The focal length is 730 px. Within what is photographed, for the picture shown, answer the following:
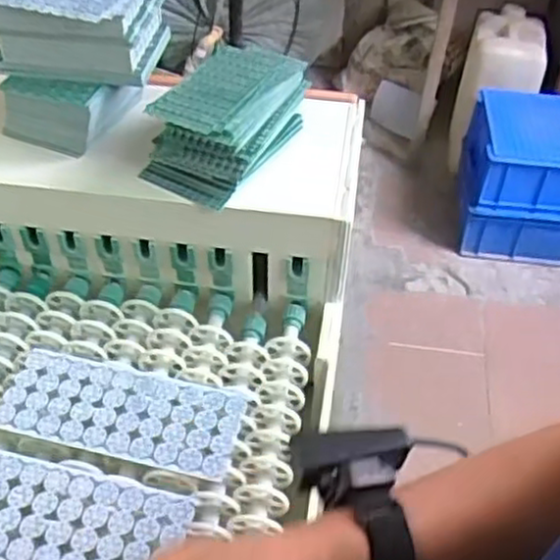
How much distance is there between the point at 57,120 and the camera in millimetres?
650

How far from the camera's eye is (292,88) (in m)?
0.655

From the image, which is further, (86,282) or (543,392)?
(543,392)

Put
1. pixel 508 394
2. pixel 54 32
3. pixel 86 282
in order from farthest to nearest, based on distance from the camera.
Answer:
pixel 508 394
pixel 86 282
pixel 54 32

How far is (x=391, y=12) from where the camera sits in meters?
2.565

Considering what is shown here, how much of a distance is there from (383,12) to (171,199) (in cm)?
219.5

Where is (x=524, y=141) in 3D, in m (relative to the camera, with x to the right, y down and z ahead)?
(0.622, -0.352, 1.853)

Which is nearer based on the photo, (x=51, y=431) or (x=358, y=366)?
(x=51, y=431)

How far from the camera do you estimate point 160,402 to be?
0.595 m

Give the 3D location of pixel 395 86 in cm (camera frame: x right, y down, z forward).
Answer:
(40.0, -66.8, 251.7)

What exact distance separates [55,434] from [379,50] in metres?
2.245

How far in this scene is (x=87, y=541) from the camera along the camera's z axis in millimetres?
511

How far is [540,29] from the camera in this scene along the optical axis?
2.144 meters

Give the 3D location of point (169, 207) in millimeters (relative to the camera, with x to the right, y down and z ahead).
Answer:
(-97, -63, 637)

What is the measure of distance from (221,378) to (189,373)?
0.027 meters

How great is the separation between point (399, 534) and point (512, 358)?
1580 mm

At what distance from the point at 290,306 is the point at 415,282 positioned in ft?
4.717

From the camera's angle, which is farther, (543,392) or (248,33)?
(248,33)

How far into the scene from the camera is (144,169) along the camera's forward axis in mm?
663

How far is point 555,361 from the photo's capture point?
1.889m

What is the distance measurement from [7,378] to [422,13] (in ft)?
6.991

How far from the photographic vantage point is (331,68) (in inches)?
112.05

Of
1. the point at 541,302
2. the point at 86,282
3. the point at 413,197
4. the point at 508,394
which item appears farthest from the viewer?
the point at 413,197
